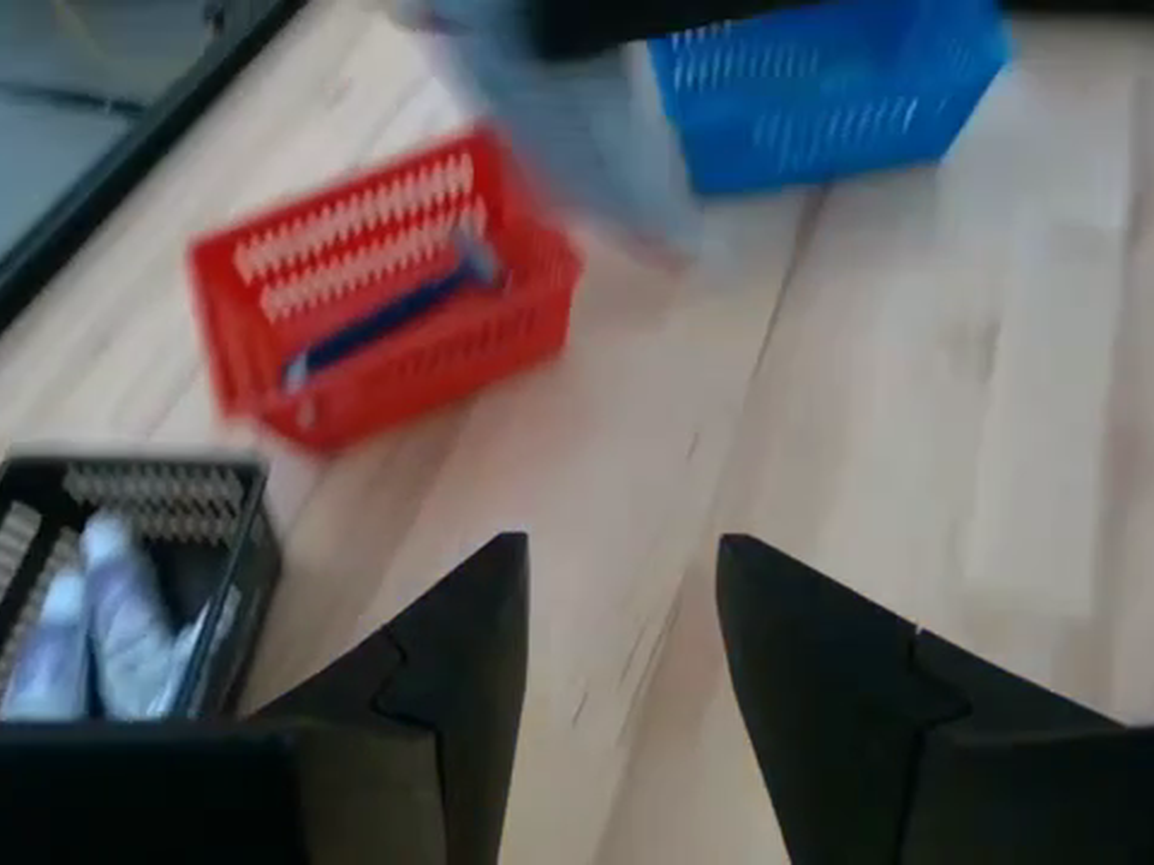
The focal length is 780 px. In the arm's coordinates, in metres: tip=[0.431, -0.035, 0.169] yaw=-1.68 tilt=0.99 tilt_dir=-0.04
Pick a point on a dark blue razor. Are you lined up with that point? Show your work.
Dark blue razor: pixel (383, 313)
Where the gripper would land, going straight down: (650, 819)
Offset right in the image ≈ -0.110 m
Offset up in the image ≈ 0.215 m
Image right, in the arm's axes = (cos(yaw), sin(yaw)) = (cos(-1.68), sin(-1.68)) = (-0.109, -0.994)
Image up, in the arm's axes = (-sin(yaw), cos(yaw)) = (0.994, -0.109)
Move = offset right · image right + offset up · image up = -0.110 · (-0.109, -0.994) + 0.215 · (0.994, -0.109) = (0.226, 0.086) m
New position = tip + move = (0.431, -0.035) + (0.226, 0.086) = (0.657, 0.051) m
Length of the move = √(0.226² + 0.086²) = 0.242 m
Lined up (within 0.02 m)? 0.242 ≥ 0.02, so no
